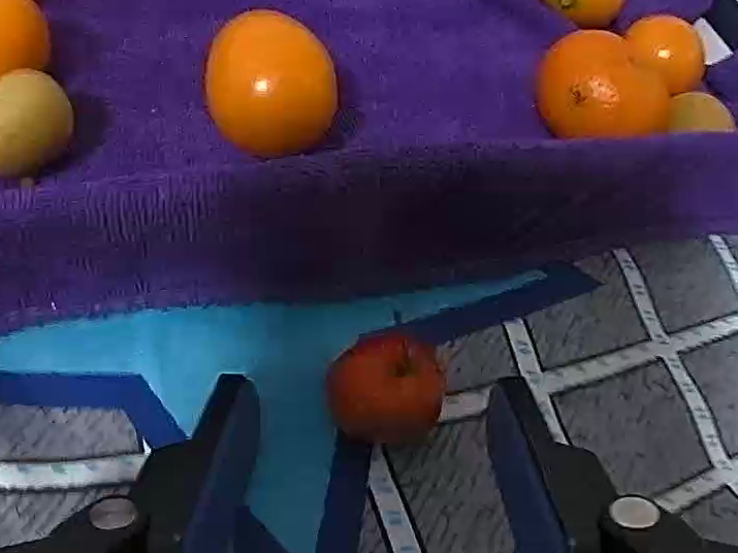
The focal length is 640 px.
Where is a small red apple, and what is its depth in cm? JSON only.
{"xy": [384, 388], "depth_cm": 11.7}
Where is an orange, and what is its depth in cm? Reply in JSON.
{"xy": [269, 75], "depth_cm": 13.9}
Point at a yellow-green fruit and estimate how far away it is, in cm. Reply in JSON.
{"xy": [23, 118], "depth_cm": 12.6}
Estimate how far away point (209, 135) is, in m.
0.15
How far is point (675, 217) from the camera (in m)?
0.17
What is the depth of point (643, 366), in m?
0.15
